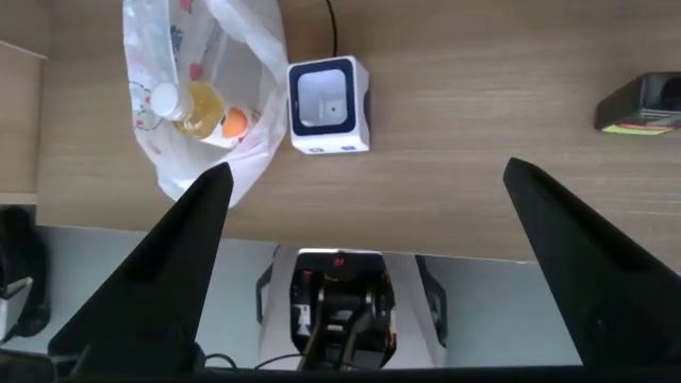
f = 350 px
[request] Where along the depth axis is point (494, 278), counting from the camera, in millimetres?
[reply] 1154 mm
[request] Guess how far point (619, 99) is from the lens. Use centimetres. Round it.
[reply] 33 cm
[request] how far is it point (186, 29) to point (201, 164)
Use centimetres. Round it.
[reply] 21 cm
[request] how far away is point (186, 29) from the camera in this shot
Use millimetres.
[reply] 518 mm
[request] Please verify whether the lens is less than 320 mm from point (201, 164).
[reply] No
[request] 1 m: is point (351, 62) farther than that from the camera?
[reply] No
